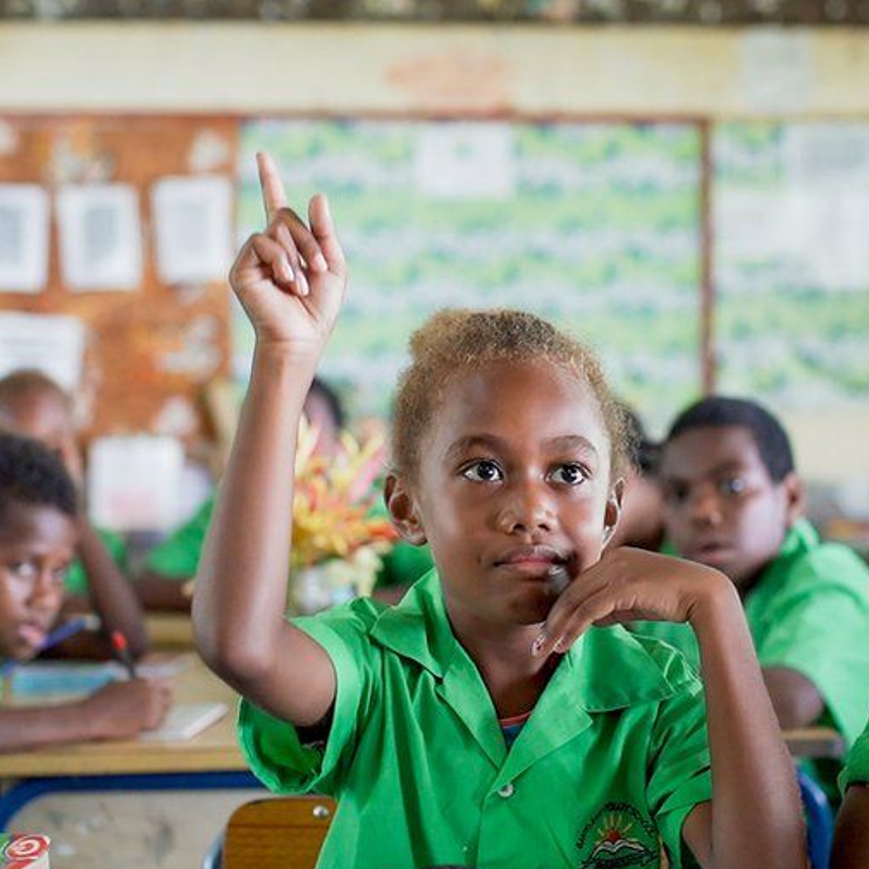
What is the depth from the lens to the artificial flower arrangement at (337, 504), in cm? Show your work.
Edges: (305, 417), (301, 612)
True span parallel to the image plane ~ 35.1 cm
Span in the image = sqrt((305 - 301)**2 + (612 - 417)**2) = 195 px
Focal length ~ 1540 px
Distance = focal length * true span / span in the image = 1540 * 35.1 / 195 = 277.2 cm
